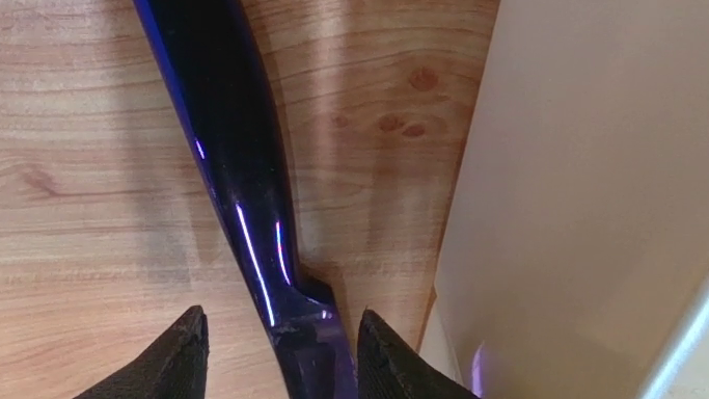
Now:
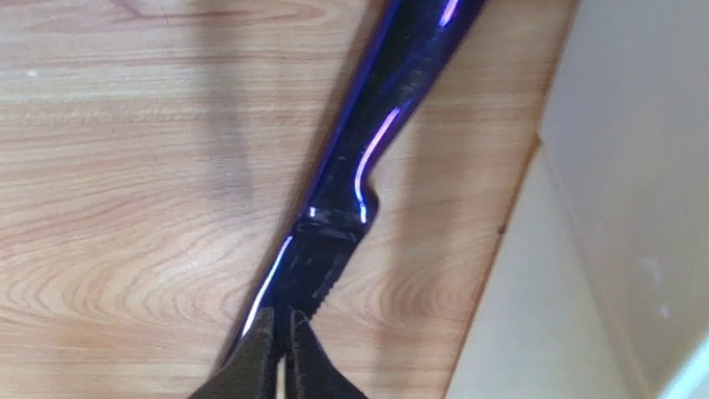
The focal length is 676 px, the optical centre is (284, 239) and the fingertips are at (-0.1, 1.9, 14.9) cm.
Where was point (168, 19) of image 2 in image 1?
[83, 196]
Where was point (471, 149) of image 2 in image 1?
[379, 296]
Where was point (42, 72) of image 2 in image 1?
out of view
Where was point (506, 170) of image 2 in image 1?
[412, 313]
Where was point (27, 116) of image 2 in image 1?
out of view
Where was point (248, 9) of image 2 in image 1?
[158, 188]
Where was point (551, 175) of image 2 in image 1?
[443, 323]
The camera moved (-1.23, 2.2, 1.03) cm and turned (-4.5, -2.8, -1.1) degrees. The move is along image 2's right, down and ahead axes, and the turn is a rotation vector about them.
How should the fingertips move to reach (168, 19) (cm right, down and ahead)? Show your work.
Match in image 1: (83, 196)
Lens distortion: small
Corrected for the turn = (83, 196) rotated by (4.5, 2.8, 1.1) degrees = (118, 140)
Disparity in y = 140 - 19 = 121 px
Pixels from centre = 140 - 239 = -99 px
Depth = (focal length * move down - pixels from centre * move ahead) / disparity = (676 * 2.2 - (-99) * 1.03) / 121 = (1487.2 - (-101.97)) / 121 = 1589.17 / 121 = 13.1 cm
Right of the camera = (x - centre x) * depth / focal length = (168 - 284) * 13.1 / 676 = -2.2 cm
Down from the camera = (y - centre y) * depth / focal length = (19 - 239) * 13.1 / 676 = -4.3 cm
Offset = (right, down, depth) - fingertips = (-2.2, -4.3, 13.1) - (-0.1, 1.9, 14.9) = (-2.1, -6.2, -1.8) cm
Between the fingers? no
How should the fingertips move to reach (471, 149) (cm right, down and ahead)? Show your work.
Match in image 1: (379, 296)
Lens distortion: small
Corrected for the turn = (379, 296) rotated by (4.5, 2.8, 1.1) degrees = (412, 245)
Disparity in y = 245 - 149 = 96 px
Pixels from centre = 245 - 239 = 6 px
Depth = (focal length * move down - pixels from centre * move ahead) / disparity = (676 * 2.2 - 6 * 1.03) / 96 = (1487.2 - 6.18) / 96 = 1481.02 / 96 = 15.4 cm
Right of the camera = (x - centre x) * depth / focal length = (471 - 284) * 15.4 / 676 = 4.3 cm
Down from the camera = (y - centre y) * depth / focal length = (149 - 239) * 15.4 / 676 = -2.1 cm
Offset = (right, down, depth) - fingertips = (4.3, -2.1, 15.4) - (-0.1, 1.9, 14.9) = (4.4, -4.0, 0.5) cm
Between the fingers? no
